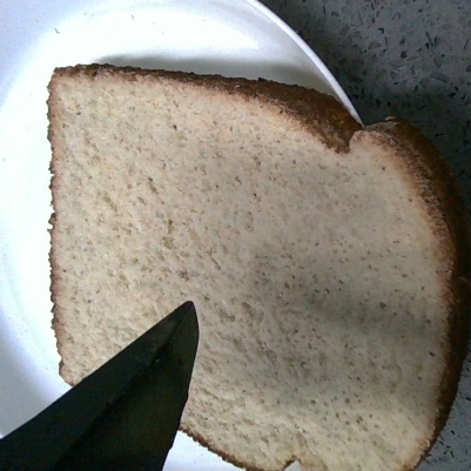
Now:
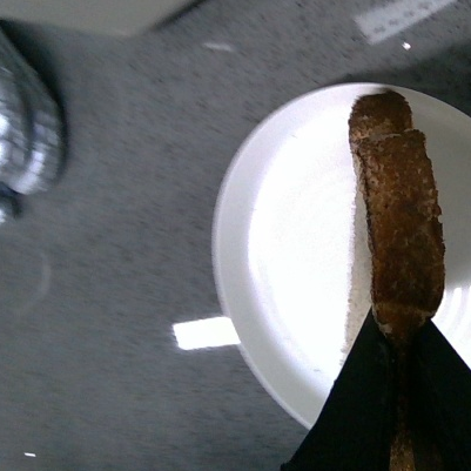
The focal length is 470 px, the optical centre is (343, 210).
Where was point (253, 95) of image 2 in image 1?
out of view
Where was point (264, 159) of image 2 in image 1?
out of view
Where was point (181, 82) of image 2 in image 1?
out of view
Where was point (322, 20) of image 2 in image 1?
out of view
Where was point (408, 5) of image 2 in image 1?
out of view
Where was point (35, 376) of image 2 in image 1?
out of view
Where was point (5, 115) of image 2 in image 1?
out of view
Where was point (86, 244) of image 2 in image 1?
out of view
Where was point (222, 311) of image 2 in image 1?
out of view
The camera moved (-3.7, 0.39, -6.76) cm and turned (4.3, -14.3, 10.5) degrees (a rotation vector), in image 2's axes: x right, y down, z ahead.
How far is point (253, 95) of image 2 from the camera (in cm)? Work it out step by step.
Match in image 1: out of view, so can't triangulate
Estimated depth ≈ 26.0 cm
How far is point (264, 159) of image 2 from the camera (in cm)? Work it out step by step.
Match in image 1: out of view, so can't triangulate
Estimated depth ≈ 24.7 cm
